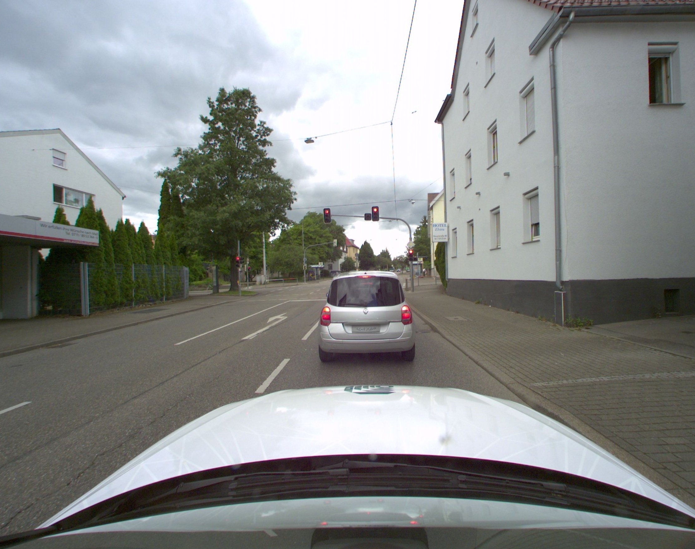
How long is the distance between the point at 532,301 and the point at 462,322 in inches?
83.6

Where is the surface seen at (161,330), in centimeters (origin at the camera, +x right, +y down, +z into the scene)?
(-575, 171, 979)

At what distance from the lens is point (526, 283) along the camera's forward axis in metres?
8.41

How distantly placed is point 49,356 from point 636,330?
1240 cm

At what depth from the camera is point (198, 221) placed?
72.9 feet

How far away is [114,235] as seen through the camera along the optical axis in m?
14.7

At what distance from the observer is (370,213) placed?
69.6ft

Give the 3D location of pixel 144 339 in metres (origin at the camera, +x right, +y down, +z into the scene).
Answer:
(-5.31, 1.69, 8.32)

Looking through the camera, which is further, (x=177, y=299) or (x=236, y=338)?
(x=177, y=299)

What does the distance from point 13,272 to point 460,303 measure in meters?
17.9

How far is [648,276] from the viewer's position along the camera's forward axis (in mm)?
6598

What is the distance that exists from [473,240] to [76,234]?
50.5 feet

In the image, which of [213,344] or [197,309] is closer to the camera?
[213,344]

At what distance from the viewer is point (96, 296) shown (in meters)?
13.2

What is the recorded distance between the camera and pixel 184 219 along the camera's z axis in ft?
77.9

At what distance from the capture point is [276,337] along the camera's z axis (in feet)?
24.3

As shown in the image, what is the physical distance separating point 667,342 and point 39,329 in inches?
624

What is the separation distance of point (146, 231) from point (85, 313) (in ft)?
18.1

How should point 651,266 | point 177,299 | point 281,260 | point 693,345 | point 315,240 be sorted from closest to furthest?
point 693,345
point 651,266
point 177,299
point 281,260
point 315,240

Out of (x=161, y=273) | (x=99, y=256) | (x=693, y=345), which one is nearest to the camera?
(x=693, y=345)

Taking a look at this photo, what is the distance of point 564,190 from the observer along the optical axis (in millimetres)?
6697

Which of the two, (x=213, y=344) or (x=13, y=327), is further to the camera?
(x=13, y=327)

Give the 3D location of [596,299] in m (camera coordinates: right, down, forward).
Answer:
(5.75, 0.56, 6.61)
